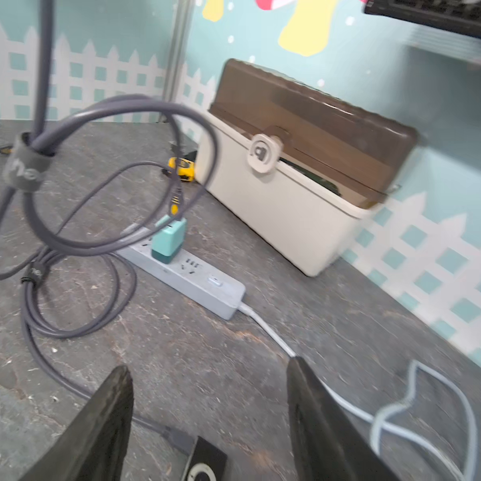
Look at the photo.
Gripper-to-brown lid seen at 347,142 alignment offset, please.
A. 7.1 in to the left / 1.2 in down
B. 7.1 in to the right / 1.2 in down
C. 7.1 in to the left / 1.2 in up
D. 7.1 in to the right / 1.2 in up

D. 7.1 in to the right / 1.2 in up

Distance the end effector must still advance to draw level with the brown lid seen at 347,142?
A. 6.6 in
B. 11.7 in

B. 11.7 in

